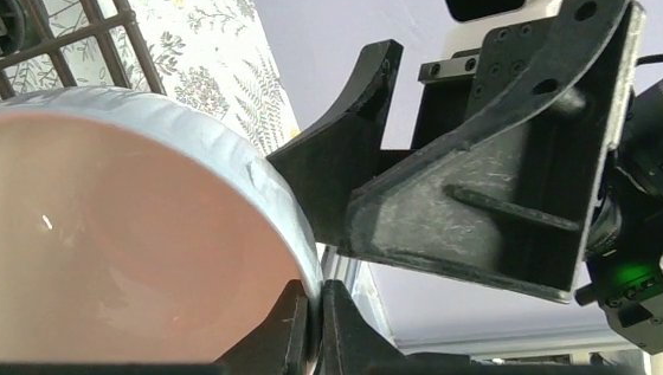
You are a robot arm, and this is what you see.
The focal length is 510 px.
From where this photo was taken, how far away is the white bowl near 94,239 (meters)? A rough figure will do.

Approx. 0.18 m.

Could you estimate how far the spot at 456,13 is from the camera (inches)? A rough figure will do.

Approx. 10 in.

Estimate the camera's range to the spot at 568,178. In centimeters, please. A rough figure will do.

Approx. 16 cm.

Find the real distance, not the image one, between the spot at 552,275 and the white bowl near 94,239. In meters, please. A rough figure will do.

Approx. 0.15 m.

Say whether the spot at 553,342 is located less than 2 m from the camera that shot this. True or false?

True.

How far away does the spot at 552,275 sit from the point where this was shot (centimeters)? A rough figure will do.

Approx. 16 cm.

